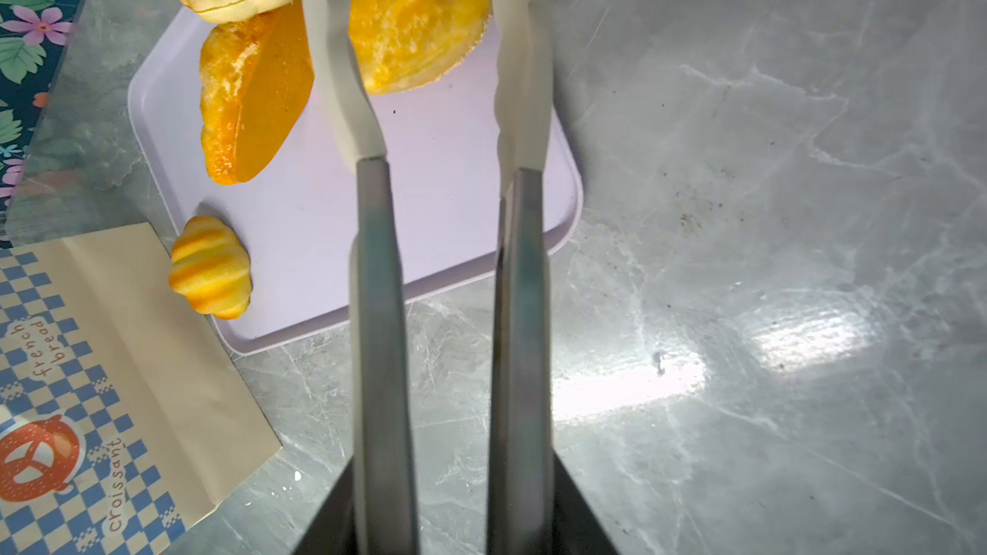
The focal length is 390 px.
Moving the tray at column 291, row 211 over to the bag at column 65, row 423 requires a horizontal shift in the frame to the left.
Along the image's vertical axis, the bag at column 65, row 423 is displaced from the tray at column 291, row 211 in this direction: down.
